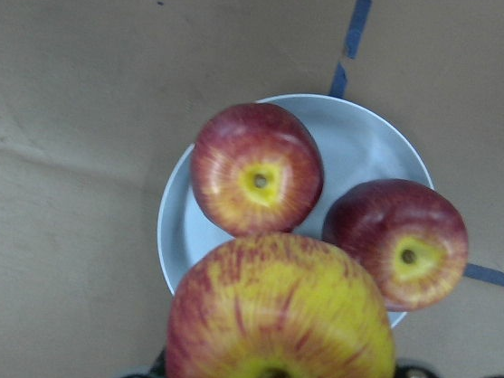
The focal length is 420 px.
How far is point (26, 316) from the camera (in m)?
0.30
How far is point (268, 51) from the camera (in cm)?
27.6
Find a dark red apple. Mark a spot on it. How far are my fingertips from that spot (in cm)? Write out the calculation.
Where the fingertips would meet: pixel (270, 339), depth ≈ 16.0 cm
Dark red apple: pixel (257, 172), depth ≈ 21.7 cm
Ahead = object depth − fingertip depth = 21.7 − 16.0 = 5.7 cm
Right of the fingertips ≈ -0.3 cm
Down from the fingertips ≈ -6.5 cm
Distance = √(ahead² + right² + down²) = √(5.7² + (-0.3)² + (-6.5)²) = 8.7 cm
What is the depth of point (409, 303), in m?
0.23
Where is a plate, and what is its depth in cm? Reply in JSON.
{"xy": [361, 148], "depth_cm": 27.9}
